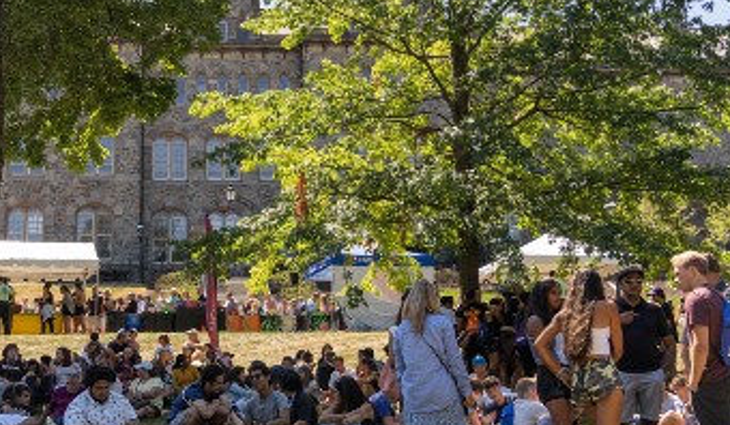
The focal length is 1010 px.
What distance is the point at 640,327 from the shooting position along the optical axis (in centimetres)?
776

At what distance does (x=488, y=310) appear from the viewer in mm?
16679

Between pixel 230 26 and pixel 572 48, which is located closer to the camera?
pixel 572 48

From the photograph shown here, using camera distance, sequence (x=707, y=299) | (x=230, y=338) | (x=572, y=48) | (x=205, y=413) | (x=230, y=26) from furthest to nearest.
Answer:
(x=230, y=26) → (x=230, y=338) → (x=572, y=48) → (x=205, y=413) → (x=707, y=299)

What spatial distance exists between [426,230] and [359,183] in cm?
169

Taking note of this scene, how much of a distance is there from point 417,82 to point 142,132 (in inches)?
1565

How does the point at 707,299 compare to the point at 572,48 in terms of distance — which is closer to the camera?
the point at 707,299

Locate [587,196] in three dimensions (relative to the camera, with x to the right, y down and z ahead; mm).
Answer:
(3722, -259, 17750)

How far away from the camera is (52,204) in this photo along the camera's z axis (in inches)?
2187

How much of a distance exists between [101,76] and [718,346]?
15.2m

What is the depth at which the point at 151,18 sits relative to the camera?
19221 millimetres

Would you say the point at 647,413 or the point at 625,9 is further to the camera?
the point at 625,9

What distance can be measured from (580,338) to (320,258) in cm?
1028

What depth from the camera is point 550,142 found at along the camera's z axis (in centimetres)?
2057

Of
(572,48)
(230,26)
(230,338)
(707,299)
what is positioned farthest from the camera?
(230,26)

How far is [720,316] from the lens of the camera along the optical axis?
734 cm

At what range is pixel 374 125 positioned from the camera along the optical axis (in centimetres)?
1900

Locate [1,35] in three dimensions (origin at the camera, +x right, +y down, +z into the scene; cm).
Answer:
(-646, -316, 1741)

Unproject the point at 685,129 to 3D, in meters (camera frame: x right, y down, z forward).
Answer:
(5.12, -1.32, 17.14)

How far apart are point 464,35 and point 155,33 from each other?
5992mm

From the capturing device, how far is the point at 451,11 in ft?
58.1

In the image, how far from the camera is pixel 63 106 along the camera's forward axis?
2034 centimetres

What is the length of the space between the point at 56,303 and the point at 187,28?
15698 millimetres
